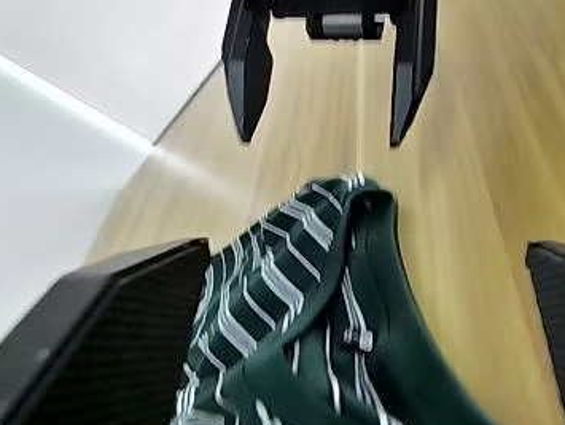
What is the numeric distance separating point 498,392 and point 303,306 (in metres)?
0.12

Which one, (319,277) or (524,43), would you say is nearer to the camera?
(524,43)

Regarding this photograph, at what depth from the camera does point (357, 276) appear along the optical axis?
225 mm

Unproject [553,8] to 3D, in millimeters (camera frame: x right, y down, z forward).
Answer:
(126, -96, 207)

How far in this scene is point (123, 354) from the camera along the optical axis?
73 mm

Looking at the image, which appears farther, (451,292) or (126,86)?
(126,86)

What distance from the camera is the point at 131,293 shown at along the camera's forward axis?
74 mm

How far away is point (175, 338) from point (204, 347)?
22.5 centimetres

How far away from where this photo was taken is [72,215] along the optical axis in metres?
0.88

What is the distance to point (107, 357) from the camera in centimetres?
7.0

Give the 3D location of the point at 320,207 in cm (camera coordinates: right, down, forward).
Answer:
(2.3, -0.3, 28.2)

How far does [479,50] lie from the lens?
23.9 cm

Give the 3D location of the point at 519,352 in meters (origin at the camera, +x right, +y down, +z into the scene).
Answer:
(0.074, 0.044, 0.143)

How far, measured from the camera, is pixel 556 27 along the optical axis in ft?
0.65

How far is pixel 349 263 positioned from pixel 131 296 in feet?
0.55

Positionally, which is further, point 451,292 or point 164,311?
point 451,292

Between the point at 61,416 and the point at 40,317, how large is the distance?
0.01 metres

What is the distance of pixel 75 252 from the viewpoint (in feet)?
2.84

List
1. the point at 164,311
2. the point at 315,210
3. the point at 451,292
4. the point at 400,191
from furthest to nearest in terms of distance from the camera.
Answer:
the point at 315,210
the point at 400,191
the point at 451,292
the point at 164,311

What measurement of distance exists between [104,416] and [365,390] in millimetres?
133

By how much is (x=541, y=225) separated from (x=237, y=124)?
128 mm

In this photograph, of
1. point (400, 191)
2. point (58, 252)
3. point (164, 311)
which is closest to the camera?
point (164, 311)

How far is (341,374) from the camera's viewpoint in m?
0.20
